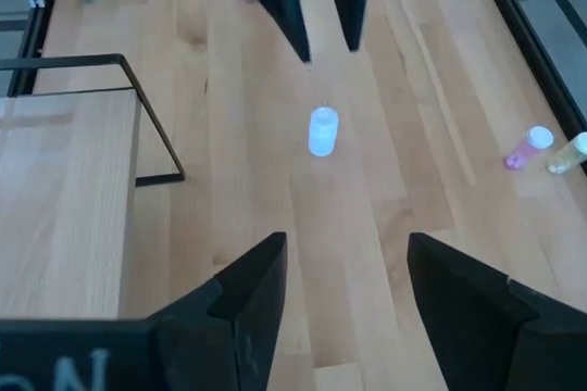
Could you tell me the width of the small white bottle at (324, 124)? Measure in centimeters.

3 cm, roughly.

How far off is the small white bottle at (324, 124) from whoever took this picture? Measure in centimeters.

Approximately 40 cm.

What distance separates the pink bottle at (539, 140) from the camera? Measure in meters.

It's roughly 0.40 m from the lens.

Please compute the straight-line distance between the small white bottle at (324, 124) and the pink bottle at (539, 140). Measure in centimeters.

About 25 cm, straight-line.

